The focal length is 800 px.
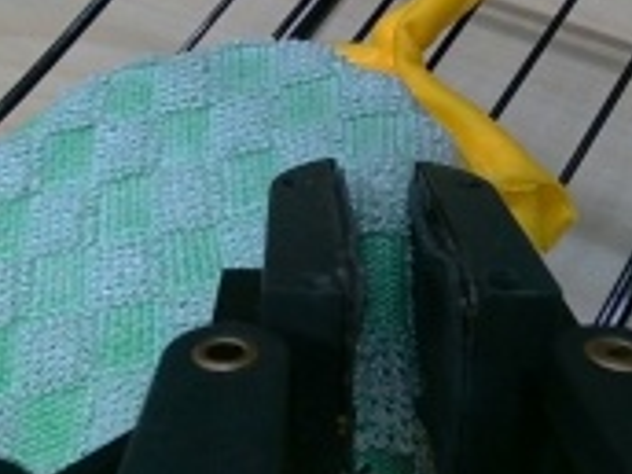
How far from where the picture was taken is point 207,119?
12.9 centimetres

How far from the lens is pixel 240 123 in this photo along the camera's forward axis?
4.96 inches

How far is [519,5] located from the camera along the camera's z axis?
207 millimetres

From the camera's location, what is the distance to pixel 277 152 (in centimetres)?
11.9

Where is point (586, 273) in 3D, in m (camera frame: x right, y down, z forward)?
(0.058, 0.008, 0.172)

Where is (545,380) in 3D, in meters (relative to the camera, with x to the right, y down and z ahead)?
(0.021, 0.013, 0.073)

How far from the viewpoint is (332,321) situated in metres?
0.08

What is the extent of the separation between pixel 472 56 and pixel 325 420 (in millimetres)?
146

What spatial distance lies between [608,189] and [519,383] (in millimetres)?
116

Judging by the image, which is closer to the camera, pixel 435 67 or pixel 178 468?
pixel 178 468

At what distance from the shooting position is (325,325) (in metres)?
0.08

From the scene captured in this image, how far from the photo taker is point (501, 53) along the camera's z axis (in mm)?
201

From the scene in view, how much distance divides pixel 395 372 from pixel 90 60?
17.4 centimetres

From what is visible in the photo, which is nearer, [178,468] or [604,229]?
[178,468]

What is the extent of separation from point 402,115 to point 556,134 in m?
0.08

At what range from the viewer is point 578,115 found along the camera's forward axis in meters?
0.19

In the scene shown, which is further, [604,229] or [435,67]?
[435,67]
